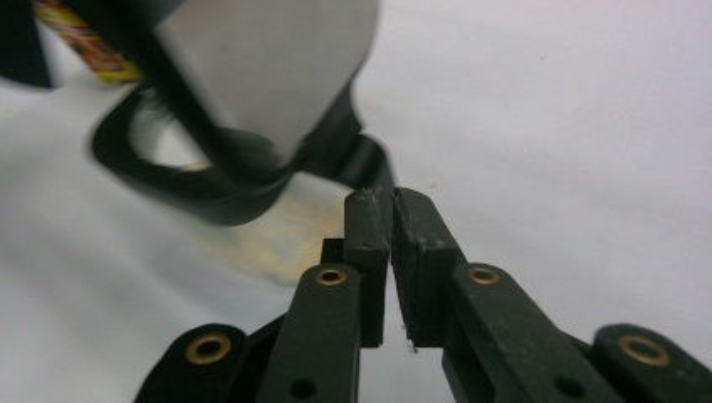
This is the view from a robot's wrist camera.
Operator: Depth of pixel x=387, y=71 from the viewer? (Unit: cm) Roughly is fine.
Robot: 24 cm.
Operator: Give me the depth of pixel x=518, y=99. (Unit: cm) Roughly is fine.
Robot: 20 cm.
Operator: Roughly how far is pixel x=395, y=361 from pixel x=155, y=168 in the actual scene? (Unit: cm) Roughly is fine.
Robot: 11 cm.
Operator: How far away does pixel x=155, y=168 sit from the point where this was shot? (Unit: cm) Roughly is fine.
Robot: 11 cm.
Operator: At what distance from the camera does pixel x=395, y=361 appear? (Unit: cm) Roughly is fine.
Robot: 15 cm.
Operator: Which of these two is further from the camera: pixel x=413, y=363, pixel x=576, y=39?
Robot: Pixel x=576, y=39.
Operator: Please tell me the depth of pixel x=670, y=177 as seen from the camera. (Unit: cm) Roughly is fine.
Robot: 16 cm.
